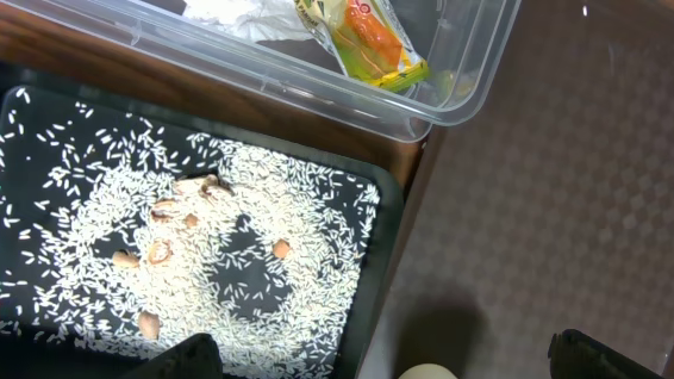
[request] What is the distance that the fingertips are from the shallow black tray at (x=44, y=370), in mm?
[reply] about 282 mm
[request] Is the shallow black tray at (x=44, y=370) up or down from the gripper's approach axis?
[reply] down
